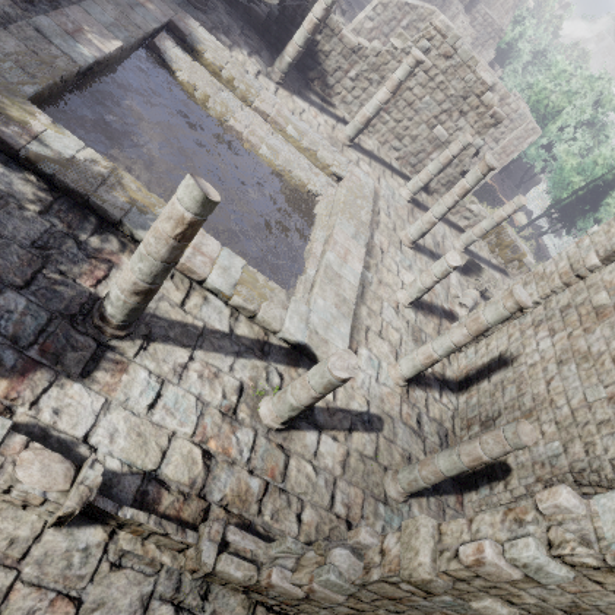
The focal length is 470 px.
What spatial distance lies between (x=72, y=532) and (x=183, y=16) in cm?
1554

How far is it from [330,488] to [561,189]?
3585 centimetres

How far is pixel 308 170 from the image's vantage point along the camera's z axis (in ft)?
55.6

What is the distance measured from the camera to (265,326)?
10379 millimetres

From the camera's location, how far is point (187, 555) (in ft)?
20.9

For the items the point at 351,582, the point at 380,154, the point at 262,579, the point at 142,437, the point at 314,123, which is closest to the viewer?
the point at 351,582

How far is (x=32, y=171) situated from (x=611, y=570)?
1060 cm

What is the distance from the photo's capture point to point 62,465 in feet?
18.4

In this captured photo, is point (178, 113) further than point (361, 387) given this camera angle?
Yes

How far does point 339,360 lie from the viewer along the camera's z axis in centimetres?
796

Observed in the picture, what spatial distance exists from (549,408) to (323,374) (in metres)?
7.08

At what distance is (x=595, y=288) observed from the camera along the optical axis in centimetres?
1279

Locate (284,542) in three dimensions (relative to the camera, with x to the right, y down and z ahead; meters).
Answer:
(-0.35, 3.48, 6.52)

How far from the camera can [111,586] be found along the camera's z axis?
19.0 ft

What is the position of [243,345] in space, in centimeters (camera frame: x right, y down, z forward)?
(-135, 84, 977)

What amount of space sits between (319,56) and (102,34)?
10431mm

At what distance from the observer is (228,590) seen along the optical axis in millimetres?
6680

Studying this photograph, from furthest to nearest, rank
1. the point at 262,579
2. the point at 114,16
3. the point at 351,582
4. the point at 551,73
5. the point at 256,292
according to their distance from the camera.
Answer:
the point at 551,73, the point at 114,16, the point at 256,292, the point at 262,579, the point at 351,582

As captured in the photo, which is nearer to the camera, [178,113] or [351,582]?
[351,582]

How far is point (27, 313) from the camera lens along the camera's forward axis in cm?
721

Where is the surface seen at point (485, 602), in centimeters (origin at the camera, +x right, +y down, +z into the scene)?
(229, 380, 557)

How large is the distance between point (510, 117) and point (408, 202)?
16.4m
